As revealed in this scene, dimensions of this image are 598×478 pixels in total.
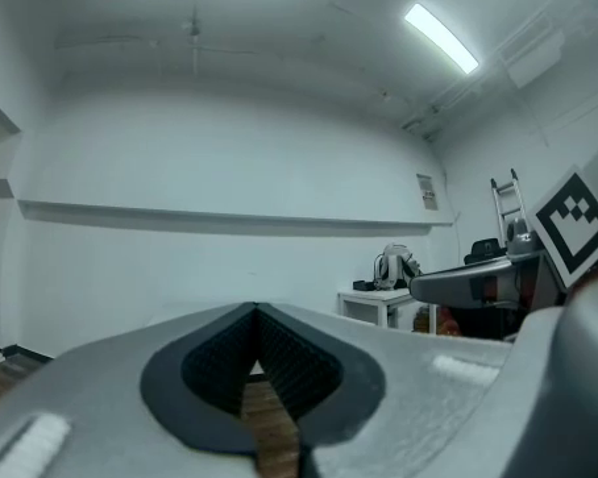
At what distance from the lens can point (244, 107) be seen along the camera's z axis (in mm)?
1597

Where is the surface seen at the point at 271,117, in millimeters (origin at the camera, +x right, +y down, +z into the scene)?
(-226, -1187, 1714)

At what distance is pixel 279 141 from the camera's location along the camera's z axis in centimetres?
171.4

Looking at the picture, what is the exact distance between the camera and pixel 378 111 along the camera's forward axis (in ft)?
7.65

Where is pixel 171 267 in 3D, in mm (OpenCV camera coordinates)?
(-942, 253, 1316)

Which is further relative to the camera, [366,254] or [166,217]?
[366,254]

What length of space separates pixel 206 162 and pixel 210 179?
15.8 cm

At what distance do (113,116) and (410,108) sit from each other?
3517mm

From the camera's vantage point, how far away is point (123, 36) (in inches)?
28.65

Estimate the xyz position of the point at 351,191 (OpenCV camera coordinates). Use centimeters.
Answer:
(53.7, -46.6, 199.8)

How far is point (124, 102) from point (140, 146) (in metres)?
0.57

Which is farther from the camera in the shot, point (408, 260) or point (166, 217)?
point (408, 260)

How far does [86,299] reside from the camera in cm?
97.7

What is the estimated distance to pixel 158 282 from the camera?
1.26 m

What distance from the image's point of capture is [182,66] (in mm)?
1251

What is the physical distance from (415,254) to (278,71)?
2678 millimetres

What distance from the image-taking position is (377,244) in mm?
2226

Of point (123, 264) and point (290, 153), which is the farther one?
point (290, 153)

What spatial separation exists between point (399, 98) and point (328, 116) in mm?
1062

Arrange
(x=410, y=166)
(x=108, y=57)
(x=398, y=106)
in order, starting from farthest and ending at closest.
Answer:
(x=410, y=166) → (x=398, y=106) → (x=108, y=57)

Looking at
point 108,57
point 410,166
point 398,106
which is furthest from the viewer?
point 410,166

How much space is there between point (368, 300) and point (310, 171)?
47.82 inches

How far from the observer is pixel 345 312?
1.88m
